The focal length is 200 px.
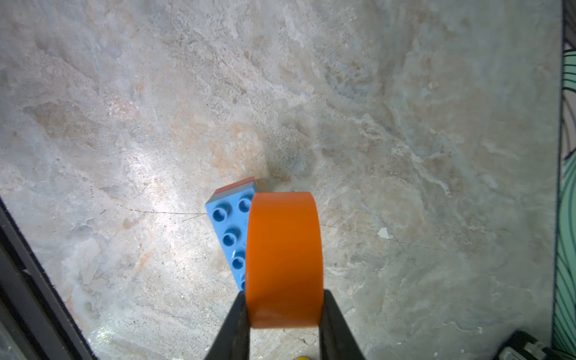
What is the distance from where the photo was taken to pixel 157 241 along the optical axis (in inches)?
9.23

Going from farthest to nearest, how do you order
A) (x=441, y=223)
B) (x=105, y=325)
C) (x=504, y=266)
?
(x=504, y=266) → (x=441, y=223) → (x=105, y=325)

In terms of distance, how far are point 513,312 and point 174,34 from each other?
2.131 feet

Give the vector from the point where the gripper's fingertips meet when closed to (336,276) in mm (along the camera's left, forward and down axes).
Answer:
(-73, 189, 71)

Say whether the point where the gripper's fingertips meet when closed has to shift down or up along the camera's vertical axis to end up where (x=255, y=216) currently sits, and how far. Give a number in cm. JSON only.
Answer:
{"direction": "up", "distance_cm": 3.7}

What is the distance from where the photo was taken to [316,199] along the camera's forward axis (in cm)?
25.9

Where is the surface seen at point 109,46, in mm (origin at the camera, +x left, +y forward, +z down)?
(169, 195, -125)

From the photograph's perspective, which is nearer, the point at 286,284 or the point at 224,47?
the point at 286,284

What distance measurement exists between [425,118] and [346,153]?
116mm

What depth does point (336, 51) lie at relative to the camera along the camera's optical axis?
23.2 centimetres

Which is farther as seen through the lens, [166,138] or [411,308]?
[411,308]

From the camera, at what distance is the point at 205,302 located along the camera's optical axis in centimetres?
25.7

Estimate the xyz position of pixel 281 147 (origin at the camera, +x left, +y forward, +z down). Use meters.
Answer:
(0.004, 0.240, -0.040)

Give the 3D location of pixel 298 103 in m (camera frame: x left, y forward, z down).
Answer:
(-0.016, 0.235, -0.087)

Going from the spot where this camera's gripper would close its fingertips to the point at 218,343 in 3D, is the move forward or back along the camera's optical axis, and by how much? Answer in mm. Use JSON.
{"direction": "back", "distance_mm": 30}

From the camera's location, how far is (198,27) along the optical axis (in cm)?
20.5

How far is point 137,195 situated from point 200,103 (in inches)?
4.64

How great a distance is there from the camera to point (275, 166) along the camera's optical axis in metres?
0.243

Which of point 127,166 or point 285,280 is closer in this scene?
point 285,280

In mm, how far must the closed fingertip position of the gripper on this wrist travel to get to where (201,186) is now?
174

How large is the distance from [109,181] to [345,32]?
30.3 cm

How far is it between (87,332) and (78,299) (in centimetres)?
4.2

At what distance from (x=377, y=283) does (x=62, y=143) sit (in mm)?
413

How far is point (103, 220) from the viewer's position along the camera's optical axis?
0.725 ft

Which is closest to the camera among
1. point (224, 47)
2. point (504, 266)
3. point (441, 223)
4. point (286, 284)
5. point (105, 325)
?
point (286, 284)

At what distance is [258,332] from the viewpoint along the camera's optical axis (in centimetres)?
27.8

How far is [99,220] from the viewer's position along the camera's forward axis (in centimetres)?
22.0
